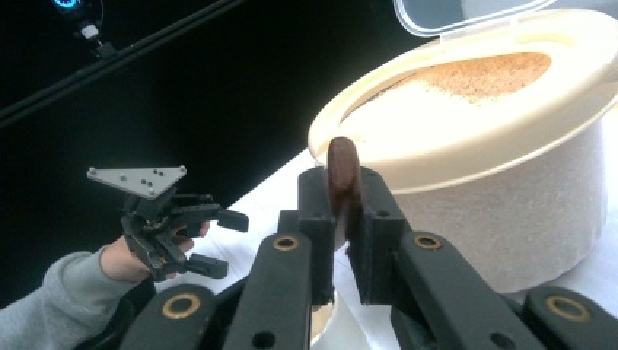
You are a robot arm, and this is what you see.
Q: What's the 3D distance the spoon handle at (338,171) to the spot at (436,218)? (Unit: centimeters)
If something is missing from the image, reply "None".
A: I get 12.0 centimetres.
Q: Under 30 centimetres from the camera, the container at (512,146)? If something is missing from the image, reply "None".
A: Yep.
